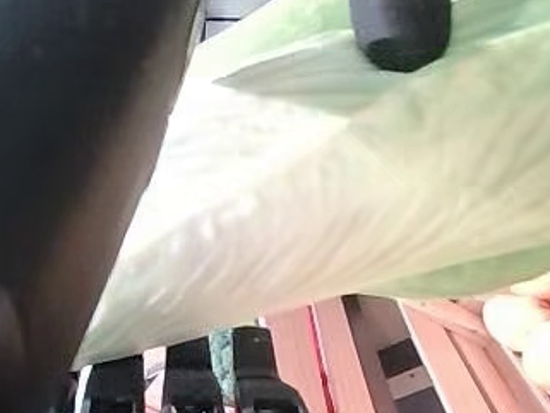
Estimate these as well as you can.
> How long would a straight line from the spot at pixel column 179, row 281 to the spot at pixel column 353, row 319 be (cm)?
Roughly 49.0 cm.
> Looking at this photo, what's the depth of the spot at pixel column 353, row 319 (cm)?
I'd estimate 59.4 cm.
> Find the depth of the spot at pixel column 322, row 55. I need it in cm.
13.8 cm or so.
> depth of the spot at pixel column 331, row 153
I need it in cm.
Estimated at 13.0 cm.
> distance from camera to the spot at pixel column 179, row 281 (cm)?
12.8 cm, roughly.
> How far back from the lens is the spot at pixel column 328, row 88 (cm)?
It's 13.5 cm away.
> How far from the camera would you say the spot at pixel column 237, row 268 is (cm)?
About 13.0 cm from the camera.
